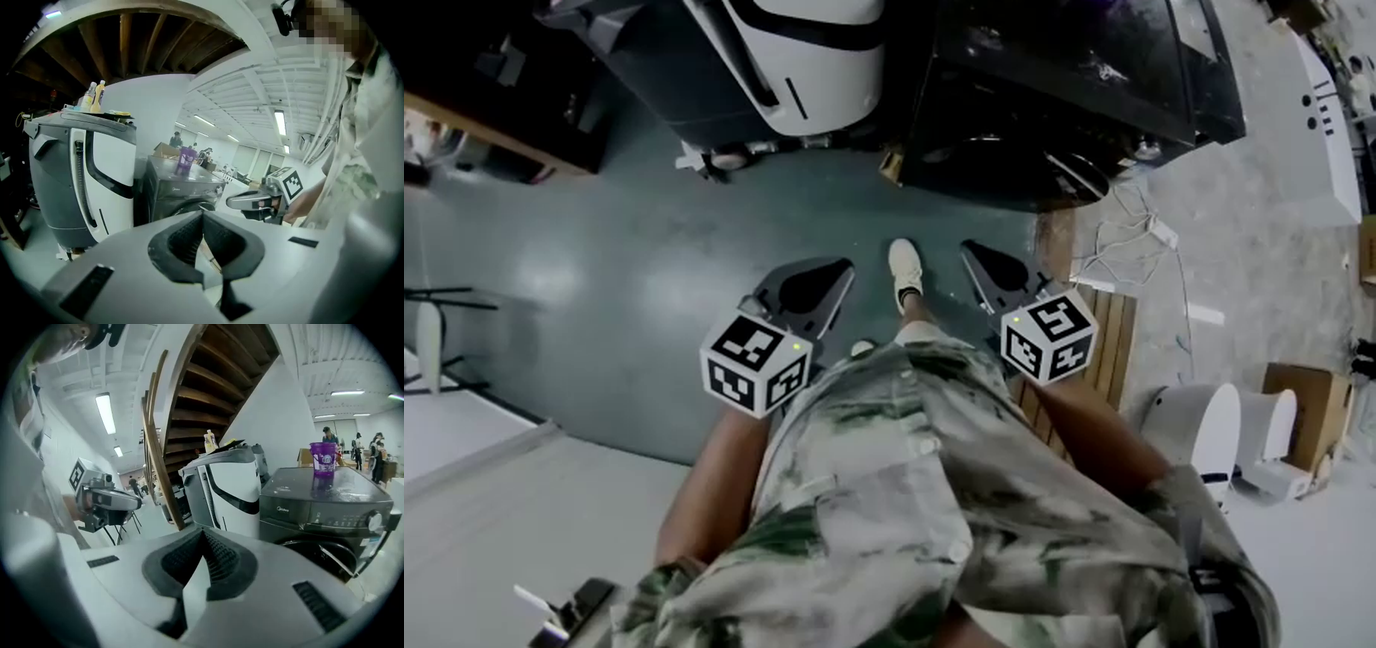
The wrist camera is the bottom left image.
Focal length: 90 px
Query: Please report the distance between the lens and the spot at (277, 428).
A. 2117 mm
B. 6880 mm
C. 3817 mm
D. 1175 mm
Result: D
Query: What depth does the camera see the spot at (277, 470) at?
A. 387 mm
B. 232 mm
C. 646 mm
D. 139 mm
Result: C
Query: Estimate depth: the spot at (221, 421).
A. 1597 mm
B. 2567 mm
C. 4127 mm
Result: A
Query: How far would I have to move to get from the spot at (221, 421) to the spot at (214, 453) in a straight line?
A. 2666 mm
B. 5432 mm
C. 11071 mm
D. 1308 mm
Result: D
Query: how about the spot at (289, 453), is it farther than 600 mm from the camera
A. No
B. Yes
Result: B
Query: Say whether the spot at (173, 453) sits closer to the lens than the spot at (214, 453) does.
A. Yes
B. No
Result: B
